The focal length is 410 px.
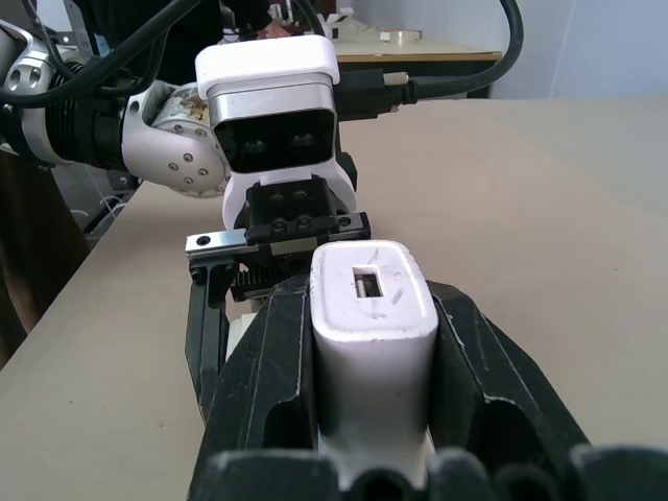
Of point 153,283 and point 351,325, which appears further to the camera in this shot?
point 153,283

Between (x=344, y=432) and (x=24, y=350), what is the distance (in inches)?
8.93

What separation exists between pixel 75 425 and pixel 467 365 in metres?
0.190

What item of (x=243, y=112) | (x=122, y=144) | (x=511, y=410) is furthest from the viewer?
(x=122, y=144)

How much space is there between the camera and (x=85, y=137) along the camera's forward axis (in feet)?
0.791

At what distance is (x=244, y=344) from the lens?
6.8cm

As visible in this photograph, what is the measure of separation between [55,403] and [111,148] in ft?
0.473

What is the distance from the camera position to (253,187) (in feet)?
0.582

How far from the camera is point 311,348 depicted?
69 millimetres

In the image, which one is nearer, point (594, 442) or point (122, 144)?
point (594, 442)

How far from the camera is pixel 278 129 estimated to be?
0.471 ft

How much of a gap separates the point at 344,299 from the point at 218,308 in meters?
0.095

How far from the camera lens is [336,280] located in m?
0.081

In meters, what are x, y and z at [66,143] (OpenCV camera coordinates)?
(-0.157, -0.064, 0.244)

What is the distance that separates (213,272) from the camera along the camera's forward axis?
0.547 feet

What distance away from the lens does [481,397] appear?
0.059 m

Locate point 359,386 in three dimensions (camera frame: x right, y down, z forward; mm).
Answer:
(6, 24, 72)

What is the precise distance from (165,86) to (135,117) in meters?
0.031

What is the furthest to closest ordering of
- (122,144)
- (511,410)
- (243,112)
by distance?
(122,144), (243,112), (511,410)

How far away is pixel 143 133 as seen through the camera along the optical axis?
24.2cm

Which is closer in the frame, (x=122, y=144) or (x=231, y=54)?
(x=231, y=54)

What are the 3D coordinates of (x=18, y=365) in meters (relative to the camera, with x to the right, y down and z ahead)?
(-0.163, 0.061, 0.214)
